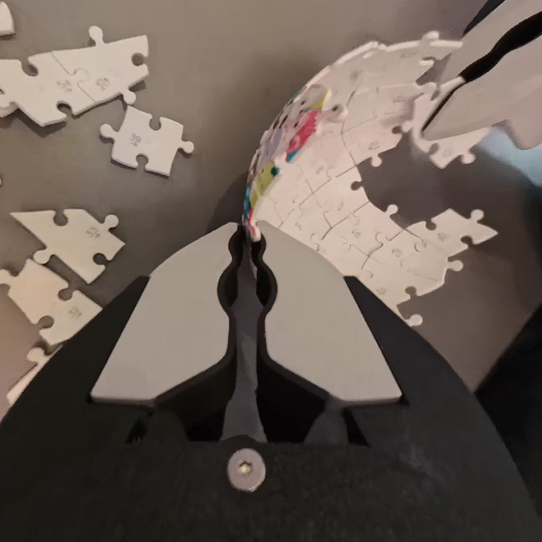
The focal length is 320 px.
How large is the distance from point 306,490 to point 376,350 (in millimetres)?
35

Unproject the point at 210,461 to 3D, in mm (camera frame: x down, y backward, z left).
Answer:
(30, -52, 10)

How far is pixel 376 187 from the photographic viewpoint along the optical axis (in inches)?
8.54

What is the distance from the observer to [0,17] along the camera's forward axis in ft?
0.371

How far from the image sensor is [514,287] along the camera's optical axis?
0.982ft

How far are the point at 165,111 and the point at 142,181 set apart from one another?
0.037m

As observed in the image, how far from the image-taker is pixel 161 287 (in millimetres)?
89

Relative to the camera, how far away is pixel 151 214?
150mm

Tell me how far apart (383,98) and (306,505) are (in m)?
0.154

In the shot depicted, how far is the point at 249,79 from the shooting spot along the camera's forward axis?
0.553 feet

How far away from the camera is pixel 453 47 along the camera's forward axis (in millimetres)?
124

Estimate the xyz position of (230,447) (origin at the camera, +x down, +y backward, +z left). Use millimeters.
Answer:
(28, -53, 7)

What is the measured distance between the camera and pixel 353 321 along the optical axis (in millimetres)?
83

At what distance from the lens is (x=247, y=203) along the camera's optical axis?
116mm

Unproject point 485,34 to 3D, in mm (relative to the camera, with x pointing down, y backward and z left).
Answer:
(-118, -157, -105)
